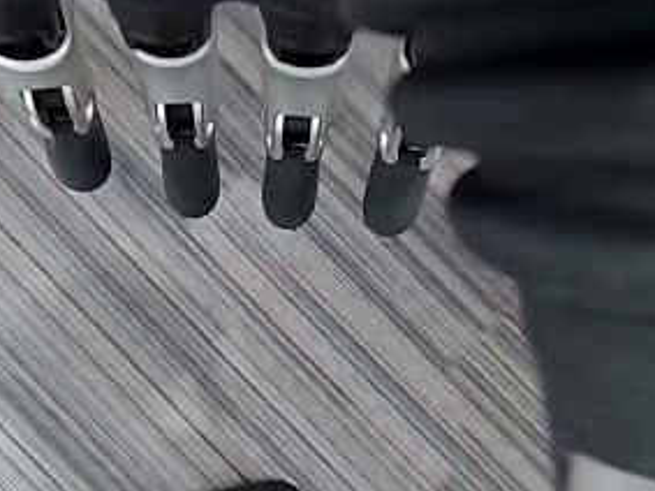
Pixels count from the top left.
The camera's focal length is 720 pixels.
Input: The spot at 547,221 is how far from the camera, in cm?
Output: Estimated at 6.6 centimetres.
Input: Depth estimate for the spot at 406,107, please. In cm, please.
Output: Somewhere near 7.2 centimetres.
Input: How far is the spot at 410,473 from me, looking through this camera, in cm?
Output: It's roughly 61.7 centimetres from the lens.
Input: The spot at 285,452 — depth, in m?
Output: Somewhere near 0.600 metres.
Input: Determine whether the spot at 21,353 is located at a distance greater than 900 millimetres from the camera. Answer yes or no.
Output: No
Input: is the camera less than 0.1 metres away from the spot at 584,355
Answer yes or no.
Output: Yes
